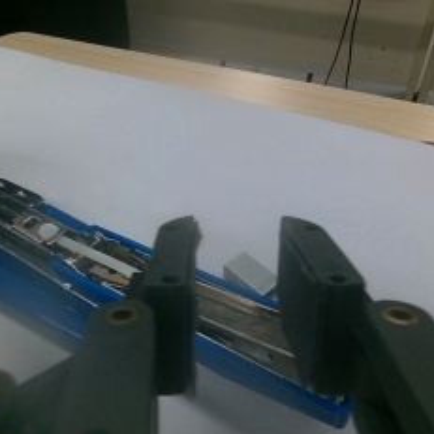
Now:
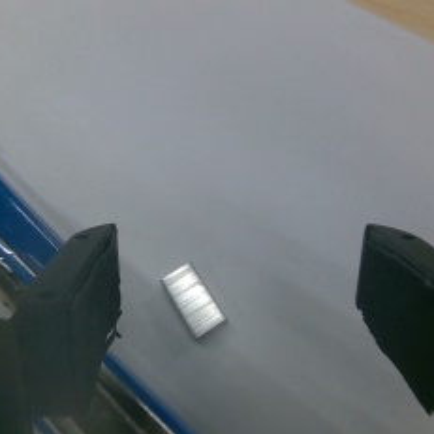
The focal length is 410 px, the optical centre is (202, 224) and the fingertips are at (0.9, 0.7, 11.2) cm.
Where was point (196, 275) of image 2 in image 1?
[253, 261]
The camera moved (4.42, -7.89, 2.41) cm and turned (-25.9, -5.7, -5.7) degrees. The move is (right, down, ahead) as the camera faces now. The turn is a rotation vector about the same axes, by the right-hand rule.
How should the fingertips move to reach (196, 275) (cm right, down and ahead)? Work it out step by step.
Match in image 1: (253, 261)
Lens distortion: small
With the camera's turn undone = (253, 261) rotated by (25.9, 5.7, 5.7) degrees = (306, 76)
Parallax in y = 76 − 275 = -199 px
Pixels from centre = 76 − 224 = -148 px
Depth = (focal length × move down − pixels from centre × move ahead) / parallax = (410 × (-7.89) − (-148) × 2.41) / (-199) = (-3234.9 − (-356.68)) / (-199) = -2878.22 / (-199) = 14.5 cm
Right of the camera = (x − centre x) × depth / focal length = (196 − 202) × 14.5 / 410 = -0.2 cm
Down from the camera = (y − centre y) × depth / focal length = (275 − 224) × 14.5 / 410 = 1.8 cm
From the fingertips = (right, down, depth) − fingertips = (-0.2, 1.8, 14.5) − (0.9, 0.7, 11.2) = (-1.1, 1.1, 3.3) cm
Is that point where the fingertips would close? no
